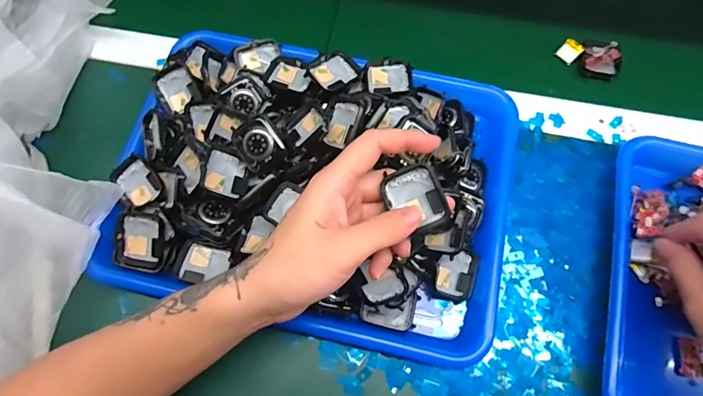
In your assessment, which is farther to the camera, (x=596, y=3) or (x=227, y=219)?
(x=596, y=3)

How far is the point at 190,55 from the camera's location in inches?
15.56

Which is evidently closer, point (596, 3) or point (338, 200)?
point (338, 200)

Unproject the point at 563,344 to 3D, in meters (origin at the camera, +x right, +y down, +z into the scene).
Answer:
(0.171, 0.118, 0.339)

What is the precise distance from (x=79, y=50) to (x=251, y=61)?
0.178 m

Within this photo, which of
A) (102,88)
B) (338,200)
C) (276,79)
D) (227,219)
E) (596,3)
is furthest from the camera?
(596,3)

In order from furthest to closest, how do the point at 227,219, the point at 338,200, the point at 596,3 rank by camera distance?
the point at 596,3
the point at 227,219
the point at 338,200

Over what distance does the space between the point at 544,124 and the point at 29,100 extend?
18.69 inches

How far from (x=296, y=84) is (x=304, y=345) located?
9.00 inches

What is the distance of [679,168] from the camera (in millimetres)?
370

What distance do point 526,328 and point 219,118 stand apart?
308mm

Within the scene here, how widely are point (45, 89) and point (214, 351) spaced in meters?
0.300

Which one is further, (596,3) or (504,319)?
(596,3)

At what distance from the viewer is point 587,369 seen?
33.4cm

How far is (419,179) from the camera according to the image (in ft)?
0.929

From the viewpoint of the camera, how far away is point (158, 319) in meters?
0.255

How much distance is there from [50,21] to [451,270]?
1.394ft

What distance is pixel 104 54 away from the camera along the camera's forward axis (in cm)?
44.6

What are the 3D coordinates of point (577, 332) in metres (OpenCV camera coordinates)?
(0.185, 0.110, 0.345)

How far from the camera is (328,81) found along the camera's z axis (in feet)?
1.224

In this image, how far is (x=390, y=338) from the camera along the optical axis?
0.336 m

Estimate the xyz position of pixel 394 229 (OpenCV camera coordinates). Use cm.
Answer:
(2.6, 1.9, 25.3)

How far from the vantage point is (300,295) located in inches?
9.48
